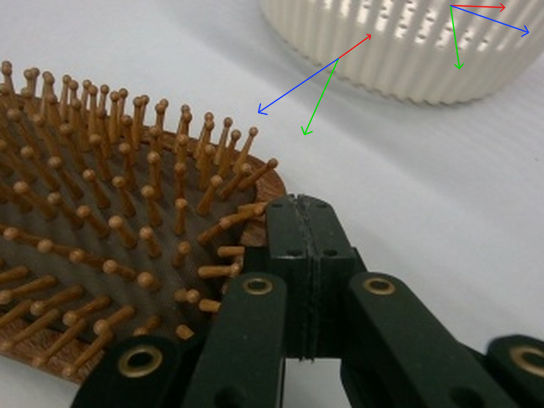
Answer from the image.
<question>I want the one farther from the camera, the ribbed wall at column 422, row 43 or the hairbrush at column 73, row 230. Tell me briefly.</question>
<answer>It would be the ribbed wall.</answer>
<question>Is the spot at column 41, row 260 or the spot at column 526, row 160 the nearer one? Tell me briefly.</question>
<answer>The spot at column 41, row 260 is nearer.</answer>
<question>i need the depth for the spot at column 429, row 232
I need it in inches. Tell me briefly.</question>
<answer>Around 5.3 inches.</answer>
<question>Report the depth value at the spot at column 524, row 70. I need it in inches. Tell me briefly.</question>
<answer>The depth is 6.8 inches.</answer>
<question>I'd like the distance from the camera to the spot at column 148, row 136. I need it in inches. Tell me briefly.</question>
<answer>4.8 inches or so.</answer>
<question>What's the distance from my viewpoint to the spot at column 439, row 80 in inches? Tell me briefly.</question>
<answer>6.0 inches from the camera.</answer>
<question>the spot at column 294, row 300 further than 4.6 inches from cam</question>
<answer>no</answer>
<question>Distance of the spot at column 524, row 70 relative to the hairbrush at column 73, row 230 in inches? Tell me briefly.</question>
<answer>Close to 7.8 inches.</answer>
